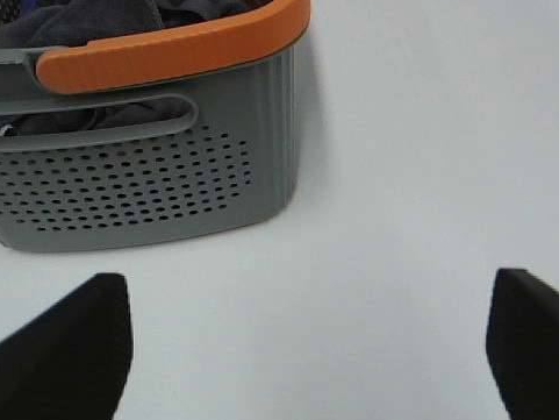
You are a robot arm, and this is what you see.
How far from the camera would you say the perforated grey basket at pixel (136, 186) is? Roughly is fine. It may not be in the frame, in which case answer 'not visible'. That's 373 millimetres.
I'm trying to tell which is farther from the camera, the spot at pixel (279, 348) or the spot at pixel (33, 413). My answer is the spot at pixel (279, 348).
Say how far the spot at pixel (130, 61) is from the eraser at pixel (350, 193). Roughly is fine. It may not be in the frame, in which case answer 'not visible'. not visible
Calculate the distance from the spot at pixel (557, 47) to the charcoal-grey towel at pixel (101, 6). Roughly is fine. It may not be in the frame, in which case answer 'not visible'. Best guess: 427 millimetres.
